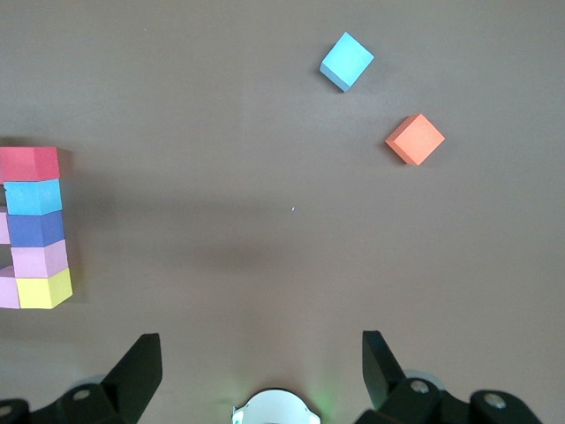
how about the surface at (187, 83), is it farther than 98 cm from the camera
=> No.
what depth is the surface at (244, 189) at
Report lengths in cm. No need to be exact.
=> 65 cm.
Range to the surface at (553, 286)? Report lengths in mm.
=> 662 mm.
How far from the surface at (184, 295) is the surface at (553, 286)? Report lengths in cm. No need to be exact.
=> 73 cm.
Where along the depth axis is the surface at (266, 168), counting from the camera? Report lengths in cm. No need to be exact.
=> 64 cm.
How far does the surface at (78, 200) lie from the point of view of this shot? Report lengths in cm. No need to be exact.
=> 66 cm.
